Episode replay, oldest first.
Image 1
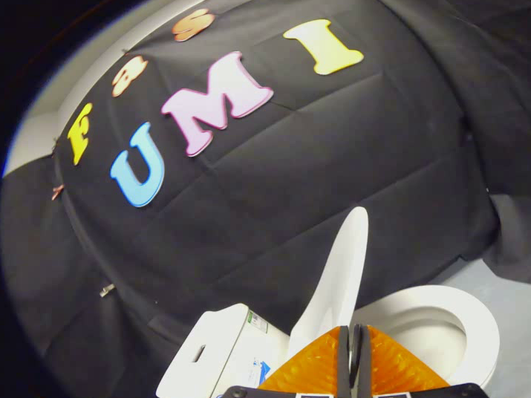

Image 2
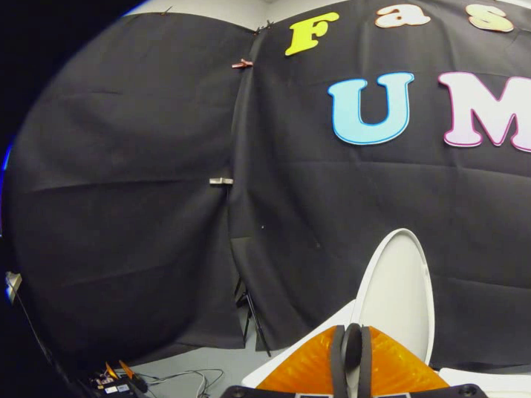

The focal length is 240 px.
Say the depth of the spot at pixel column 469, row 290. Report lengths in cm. 47.0 centimetres
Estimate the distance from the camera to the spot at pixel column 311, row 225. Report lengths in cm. 87.0 centimetres
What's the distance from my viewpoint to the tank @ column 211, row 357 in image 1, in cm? 38.2 centimetres
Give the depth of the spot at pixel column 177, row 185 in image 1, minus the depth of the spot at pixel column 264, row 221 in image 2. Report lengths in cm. -19.8 centimetres
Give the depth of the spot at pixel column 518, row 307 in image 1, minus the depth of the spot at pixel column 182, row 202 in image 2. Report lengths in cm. -69.4 centimetres
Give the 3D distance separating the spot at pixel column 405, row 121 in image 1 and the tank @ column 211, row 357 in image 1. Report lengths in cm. 83.9 centimetres
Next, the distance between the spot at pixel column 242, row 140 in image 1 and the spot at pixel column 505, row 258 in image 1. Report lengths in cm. 105.5 centimetres
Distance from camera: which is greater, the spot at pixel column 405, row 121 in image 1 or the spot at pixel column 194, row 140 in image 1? The spot at pixel column 194, row 140 in image 1
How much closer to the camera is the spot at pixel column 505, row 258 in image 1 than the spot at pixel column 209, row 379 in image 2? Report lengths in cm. 20.7 centimetres
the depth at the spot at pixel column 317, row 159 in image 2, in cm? 84.4 centimetres
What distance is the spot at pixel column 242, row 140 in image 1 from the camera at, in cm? 74.1 centimetres
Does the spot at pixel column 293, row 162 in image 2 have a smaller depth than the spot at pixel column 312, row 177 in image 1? No
